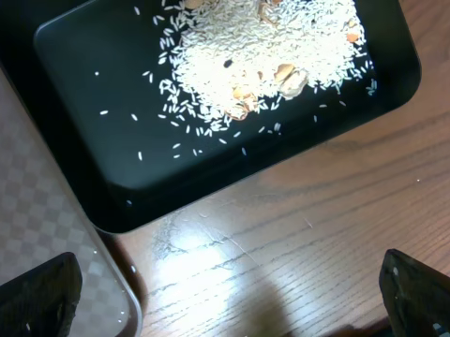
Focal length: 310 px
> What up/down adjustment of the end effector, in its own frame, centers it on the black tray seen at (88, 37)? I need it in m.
Up 0.065 m.
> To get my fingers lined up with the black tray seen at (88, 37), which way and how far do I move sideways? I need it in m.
Left 0.112 m.
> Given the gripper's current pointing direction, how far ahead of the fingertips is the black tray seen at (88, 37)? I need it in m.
0.195 m.
